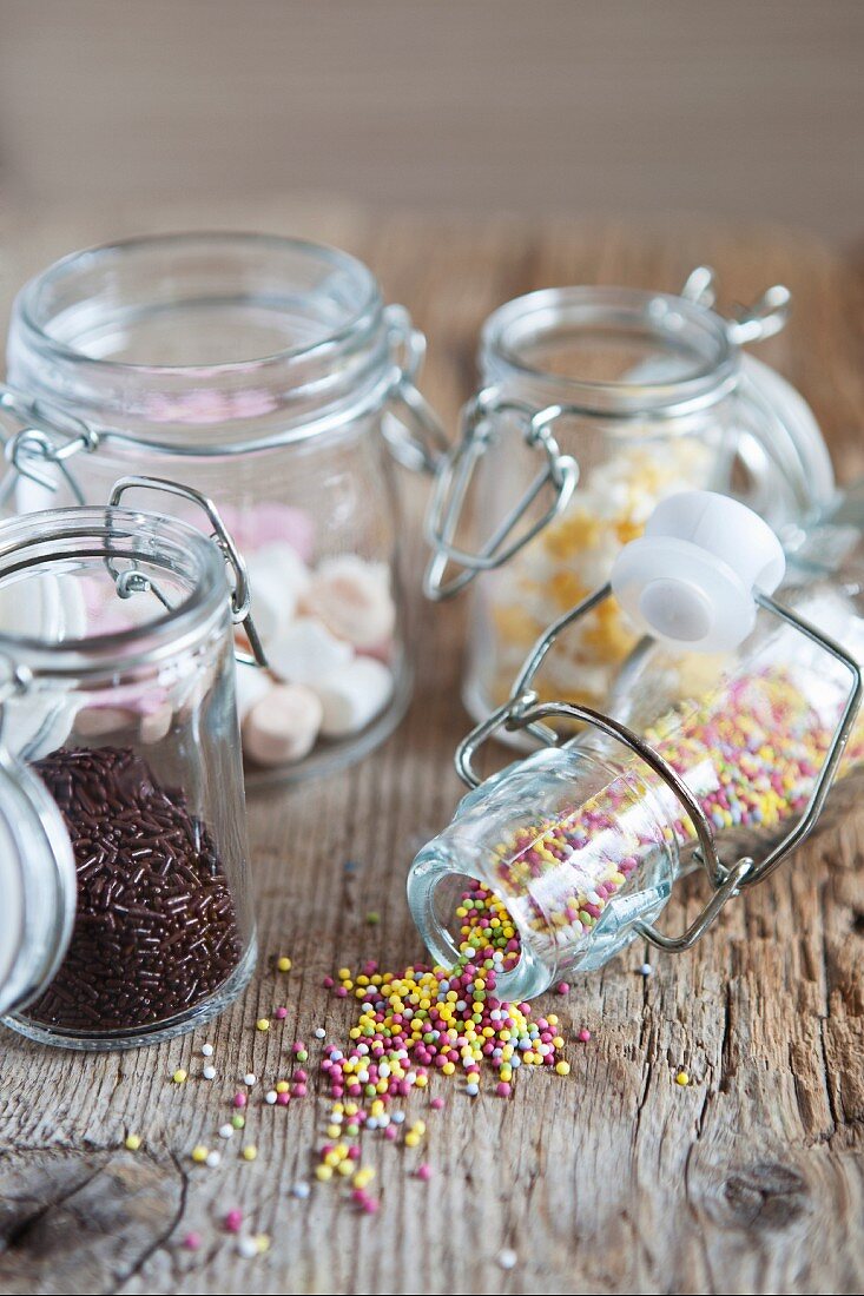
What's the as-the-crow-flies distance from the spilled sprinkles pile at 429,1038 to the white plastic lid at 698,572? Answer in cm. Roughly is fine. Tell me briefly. I'd say 8 cm.
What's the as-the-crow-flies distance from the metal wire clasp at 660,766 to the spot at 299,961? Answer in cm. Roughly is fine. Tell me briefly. I'd say 6 cm.
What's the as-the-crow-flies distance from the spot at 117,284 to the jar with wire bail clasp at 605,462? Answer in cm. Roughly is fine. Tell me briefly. I'd say 10 cm.
